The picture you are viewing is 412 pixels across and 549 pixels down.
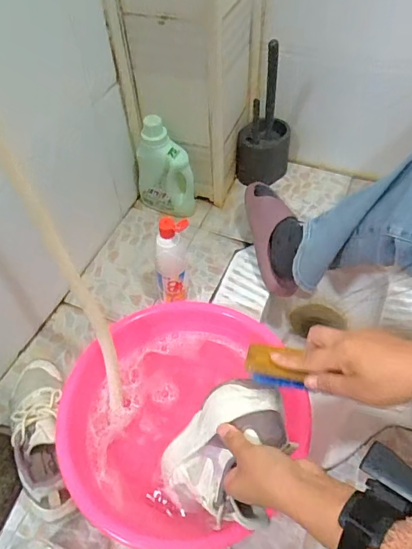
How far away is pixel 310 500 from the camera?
359mm

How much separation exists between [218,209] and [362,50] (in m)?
0.62

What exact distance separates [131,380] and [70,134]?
0.57 m

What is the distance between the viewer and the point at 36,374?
717 millimetres

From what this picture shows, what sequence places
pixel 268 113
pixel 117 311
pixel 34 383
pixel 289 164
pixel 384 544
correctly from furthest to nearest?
pixel 289 164
pixel 268 113
pixel 117 311
pixel 34 383
pixel 384 544

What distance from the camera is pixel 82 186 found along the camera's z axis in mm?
998

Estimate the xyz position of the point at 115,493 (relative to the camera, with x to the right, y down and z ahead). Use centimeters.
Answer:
(-12.7, 30.9, 59.6)

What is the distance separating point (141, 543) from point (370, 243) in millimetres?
528

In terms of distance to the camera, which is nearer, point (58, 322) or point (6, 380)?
point (6, 380)

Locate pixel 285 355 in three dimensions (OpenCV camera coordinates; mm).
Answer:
(84, 86, 445)

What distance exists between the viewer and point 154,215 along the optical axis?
3.384 ft

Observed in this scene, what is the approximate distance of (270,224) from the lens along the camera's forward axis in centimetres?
88.4

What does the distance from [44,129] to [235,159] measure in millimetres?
449

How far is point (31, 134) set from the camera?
92.1cm

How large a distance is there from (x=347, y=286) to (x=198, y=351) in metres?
0.45

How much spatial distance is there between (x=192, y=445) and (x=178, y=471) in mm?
54

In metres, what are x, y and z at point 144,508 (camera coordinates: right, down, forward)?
(-0.085, 0.326, 0.588)

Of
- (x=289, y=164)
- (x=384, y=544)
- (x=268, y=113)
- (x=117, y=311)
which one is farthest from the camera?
(x=289, y=164)

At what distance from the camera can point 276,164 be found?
111.0 centimetres

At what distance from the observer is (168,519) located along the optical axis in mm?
579

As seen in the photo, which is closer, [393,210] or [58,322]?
[393,210]

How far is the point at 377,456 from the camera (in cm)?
37.9

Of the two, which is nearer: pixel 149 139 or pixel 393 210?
pixel 393 210
